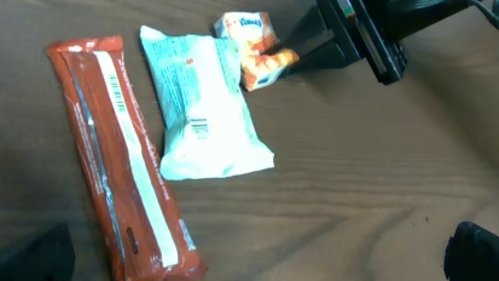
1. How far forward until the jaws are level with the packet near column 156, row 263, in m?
0.080 metres.
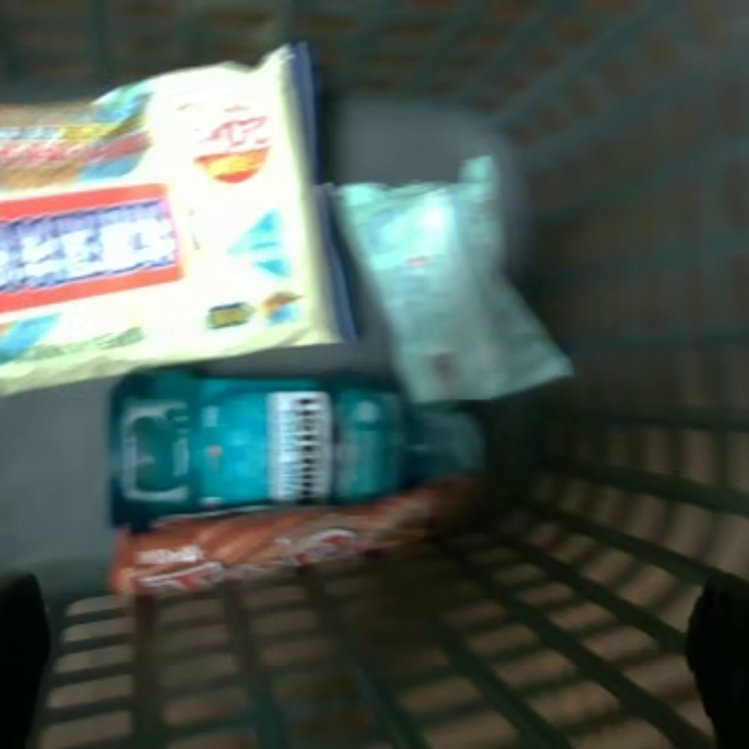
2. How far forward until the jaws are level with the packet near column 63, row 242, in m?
0.194 metres.
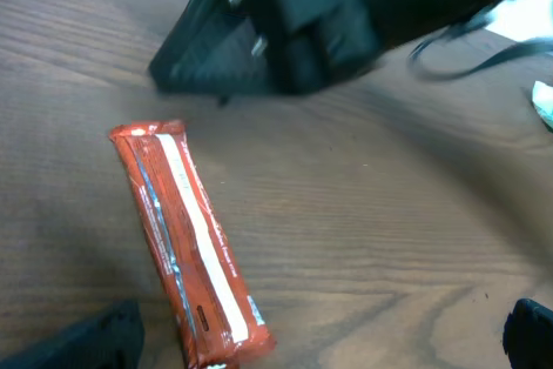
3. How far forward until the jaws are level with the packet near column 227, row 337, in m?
0.081 metres.
